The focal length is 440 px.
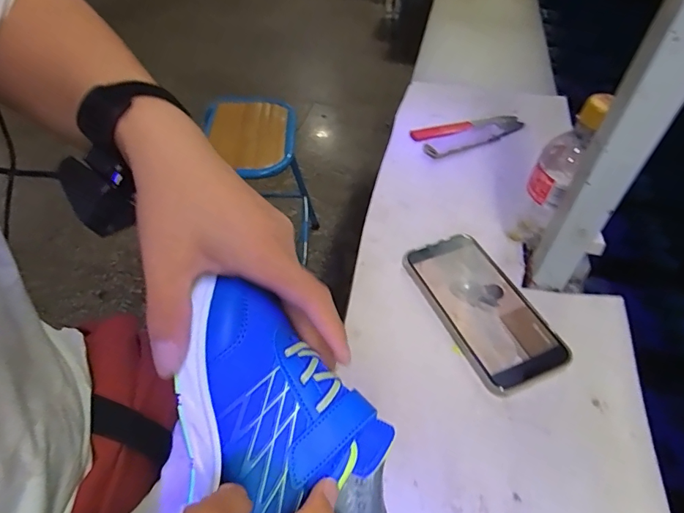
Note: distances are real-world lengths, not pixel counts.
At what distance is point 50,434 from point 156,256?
19.1 cm

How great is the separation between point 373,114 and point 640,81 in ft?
6.081

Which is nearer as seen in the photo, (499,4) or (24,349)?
(24,349)

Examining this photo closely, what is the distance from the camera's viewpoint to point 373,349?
381 mm

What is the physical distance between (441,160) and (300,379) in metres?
0.395

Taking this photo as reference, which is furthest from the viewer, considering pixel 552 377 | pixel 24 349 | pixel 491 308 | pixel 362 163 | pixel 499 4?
pixel 362 163

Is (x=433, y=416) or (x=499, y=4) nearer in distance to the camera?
(x=433, y=416)

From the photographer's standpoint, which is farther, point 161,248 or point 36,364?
point 36,364

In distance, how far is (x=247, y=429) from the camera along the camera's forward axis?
0.776 ft

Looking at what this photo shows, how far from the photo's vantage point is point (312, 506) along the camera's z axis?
216 mm

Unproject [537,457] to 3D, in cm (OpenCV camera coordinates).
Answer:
(14.6, 15.0, 32.4)

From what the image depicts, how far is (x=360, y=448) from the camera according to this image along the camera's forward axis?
24.7cm

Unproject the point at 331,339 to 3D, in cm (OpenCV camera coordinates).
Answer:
(-0.6, 5.1, 26.4)

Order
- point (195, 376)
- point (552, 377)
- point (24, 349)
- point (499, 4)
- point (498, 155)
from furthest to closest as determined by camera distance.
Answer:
point (499, 4) → point (498, 155) → point (552, 377) → point (24, 349) → point (195, 376)

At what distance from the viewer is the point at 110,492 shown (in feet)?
1.195

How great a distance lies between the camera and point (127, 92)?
278 mm

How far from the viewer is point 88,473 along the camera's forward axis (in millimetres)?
369

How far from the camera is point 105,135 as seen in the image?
0.919ft

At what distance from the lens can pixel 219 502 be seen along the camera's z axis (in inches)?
7.93

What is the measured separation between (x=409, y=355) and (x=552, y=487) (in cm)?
13.8

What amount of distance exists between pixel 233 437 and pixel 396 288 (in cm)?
23.3

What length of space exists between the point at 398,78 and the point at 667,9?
83.99 inches

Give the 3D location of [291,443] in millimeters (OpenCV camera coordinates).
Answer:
(-28, 103, 239)
